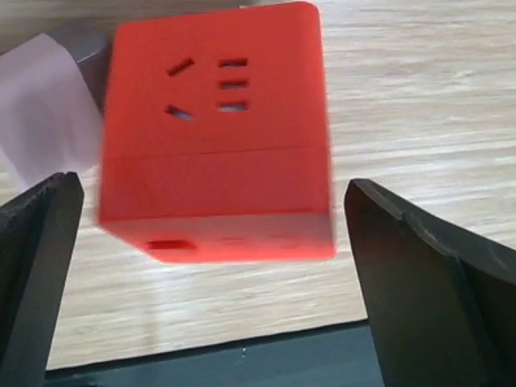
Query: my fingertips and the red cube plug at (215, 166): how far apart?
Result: 24mm.
